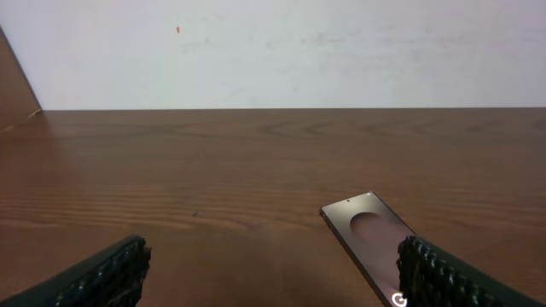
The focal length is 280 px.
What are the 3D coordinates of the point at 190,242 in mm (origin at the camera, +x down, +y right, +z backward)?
(98, -93, -304)

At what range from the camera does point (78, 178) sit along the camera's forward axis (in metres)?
0.41

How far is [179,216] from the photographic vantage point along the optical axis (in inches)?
13.33

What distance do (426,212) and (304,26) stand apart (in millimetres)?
388

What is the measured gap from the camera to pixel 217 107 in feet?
2.02

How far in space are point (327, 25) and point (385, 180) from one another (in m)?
0.32

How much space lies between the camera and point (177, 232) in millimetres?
317

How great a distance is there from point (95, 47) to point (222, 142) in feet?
1.11

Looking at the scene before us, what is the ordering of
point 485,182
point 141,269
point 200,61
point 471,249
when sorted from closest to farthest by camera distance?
point 141,269, point 471,249, point 485,182, point 200,61

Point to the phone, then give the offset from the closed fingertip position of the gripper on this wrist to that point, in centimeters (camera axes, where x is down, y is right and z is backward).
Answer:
[367, 226], offset (4.8, 10.4, -21.4)

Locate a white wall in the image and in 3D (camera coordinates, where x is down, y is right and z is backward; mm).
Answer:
(273, 51), at (-203, -3, -550)

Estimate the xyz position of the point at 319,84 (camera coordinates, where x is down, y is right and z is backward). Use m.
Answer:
(-0.145, 0.094, -0.585)

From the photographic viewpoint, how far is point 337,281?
10.30 inches

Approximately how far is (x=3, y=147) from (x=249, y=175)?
45.3 cm

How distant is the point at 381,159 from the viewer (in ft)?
1.43

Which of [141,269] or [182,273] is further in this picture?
[182,273]

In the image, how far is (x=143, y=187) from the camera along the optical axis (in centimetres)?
38.7

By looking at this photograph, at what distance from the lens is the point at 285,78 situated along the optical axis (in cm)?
57.9

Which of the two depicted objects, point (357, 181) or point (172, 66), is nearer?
point (357, 181)
